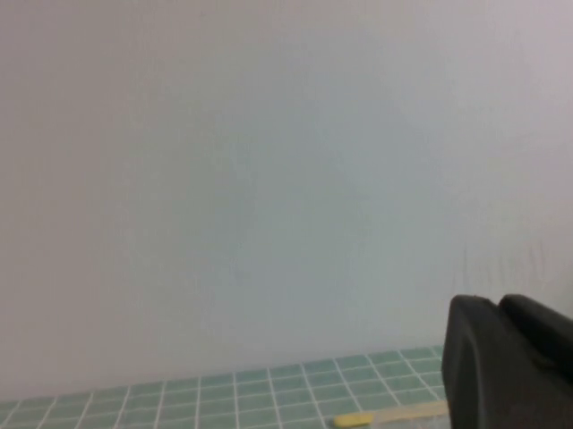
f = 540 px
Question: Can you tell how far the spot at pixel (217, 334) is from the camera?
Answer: In camera coordinates, the spot at pixel (217, 334) has a depth of 25.0 inches.

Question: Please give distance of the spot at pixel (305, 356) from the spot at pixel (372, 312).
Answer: Going straight from the spot at pixel (305, 356) to the spot at pixel (372, 312) covers 3.8 inches.

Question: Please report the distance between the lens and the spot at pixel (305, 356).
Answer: The picture puts the spot at pixel (305, 356) at a depth of 25.8 inches.

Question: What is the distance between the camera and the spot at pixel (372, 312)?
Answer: In this image, the depth of the spot at pixel (372, 312) is roughly 25.9 inches.

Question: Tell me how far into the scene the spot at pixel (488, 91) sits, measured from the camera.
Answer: Looking through the camera, the spot at pixel (488, 91) is about 24.9 inches away.

